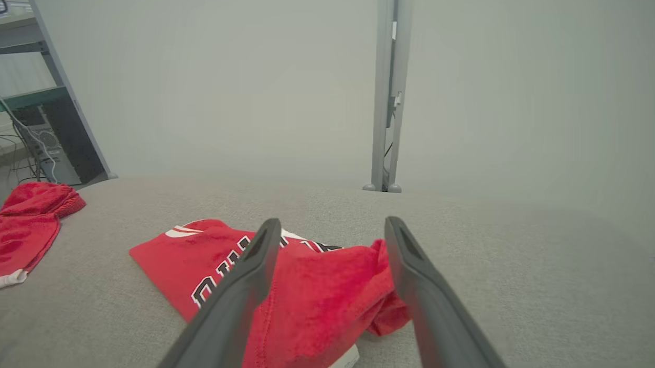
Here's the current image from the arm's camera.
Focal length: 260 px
> How much is the distance from the surface at (332, 78) to the surface at (382, 118)?
[A] 8cm
[B] 11cm
[C] 16cm
[D] 5cm
[C] 16cm
> How much is the distance from the surface at (473, 172) to the surface at (63, 272)?
[A] 239cm
[B] 83cm
[C] 141cm
[D] 405cm
[B] 83cm
> How much is the distance from the surface at (437, 201) to the surface at (231, 144)?
[A] 62cm
[B] 16cm
[C] 25cm
[D] 40cm
[A] 62cm
> Let me know the depth of the surface at (473, 172).
[A] 69cm
[B] 36cm
[C] 18cm
[A] 69cm
> Camera-to-surface at (292, 18) range?
[A] 31cm
[B] 63cm
[C] 15cm
[D] 128cm
[B] 63cm
> Which of the two, the surface at (63, 272) or the surface at (382, 118), is further from the camera?
[A] the surface at (63, 272)
[B] the surface at (382, 118)
[B] the surface at (382, 118)
> which one closer to camera, the surface at (231, 144) or the surface at (437, 201)?
[A] the surface at (231, 144)
[B] the surface at (437, 201)
[B] the surface at (437, 201)
